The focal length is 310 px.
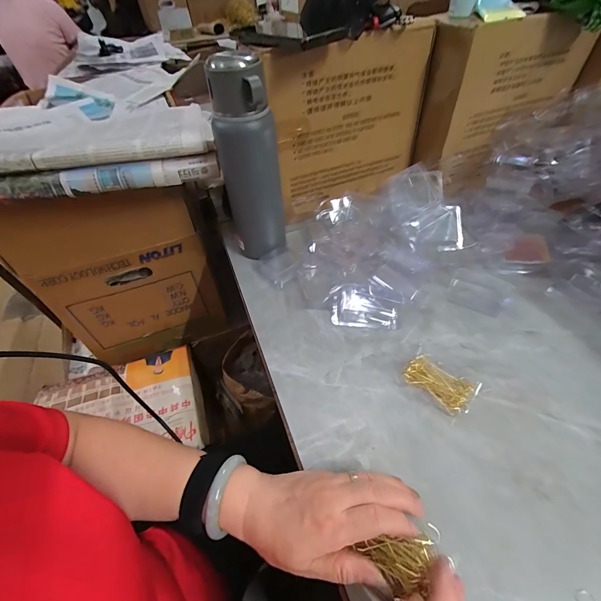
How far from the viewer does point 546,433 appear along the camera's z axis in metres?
0.324

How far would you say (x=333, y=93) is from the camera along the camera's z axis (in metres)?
0.482

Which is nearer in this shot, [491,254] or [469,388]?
[469,388]

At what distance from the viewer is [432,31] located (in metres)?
0.474

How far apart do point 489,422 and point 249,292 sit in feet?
1.182

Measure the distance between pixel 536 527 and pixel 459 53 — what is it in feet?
1.950

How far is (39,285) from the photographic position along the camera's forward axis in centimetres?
59.0

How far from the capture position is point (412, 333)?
42.3 cm

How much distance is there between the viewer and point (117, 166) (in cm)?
43.7

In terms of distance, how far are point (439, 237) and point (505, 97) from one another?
270mm

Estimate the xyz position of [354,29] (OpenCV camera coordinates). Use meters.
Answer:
(0.076, -0.378, 0.436)

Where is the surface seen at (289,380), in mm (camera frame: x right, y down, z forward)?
(-13, 99, 385)

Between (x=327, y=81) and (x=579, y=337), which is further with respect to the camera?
(x=327, y=81)

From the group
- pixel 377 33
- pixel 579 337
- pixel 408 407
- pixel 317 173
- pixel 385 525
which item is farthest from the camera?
pixel 317 173

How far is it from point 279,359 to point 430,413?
18.8 cm

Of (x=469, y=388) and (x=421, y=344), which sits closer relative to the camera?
(x=469, y=388)

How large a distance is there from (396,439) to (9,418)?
346 mm

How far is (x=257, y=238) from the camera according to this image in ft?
1.746

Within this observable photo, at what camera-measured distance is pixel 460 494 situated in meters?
0.292

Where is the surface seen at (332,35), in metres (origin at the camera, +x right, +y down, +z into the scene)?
(0.040, -0.335, 0.397)

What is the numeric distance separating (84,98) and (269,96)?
1.844 feet

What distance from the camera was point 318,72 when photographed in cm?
45.3

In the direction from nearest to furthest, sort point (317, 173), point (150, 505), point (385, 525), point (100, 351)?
point (385, 525)
point (150, 505)
point (317, 173)
point (100, 351)
